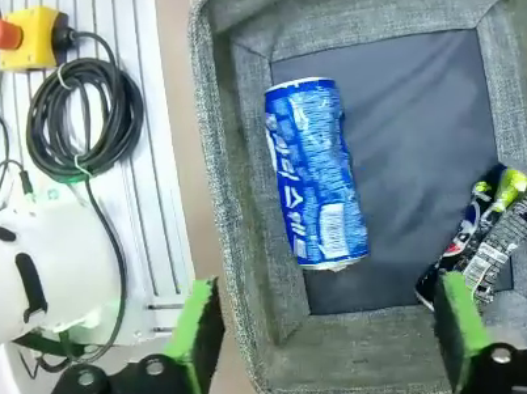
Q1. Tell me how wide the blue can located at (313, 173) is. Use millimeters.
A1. approx. 53 mm

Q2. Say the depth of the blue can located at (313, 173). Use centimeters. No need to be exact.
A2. approx. 31 cm

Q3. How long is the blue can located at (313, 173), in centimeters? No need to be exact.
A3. approx. 13 cm

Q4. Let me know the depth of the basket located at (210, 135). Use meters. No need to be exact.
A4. approx. 0.29 m

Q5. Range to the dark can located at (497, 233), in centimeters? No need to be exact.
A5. approx. 29 cm

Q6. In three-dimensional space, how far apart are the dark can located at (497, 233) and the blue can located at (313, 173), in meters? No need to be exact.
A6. approx. 0.13 m

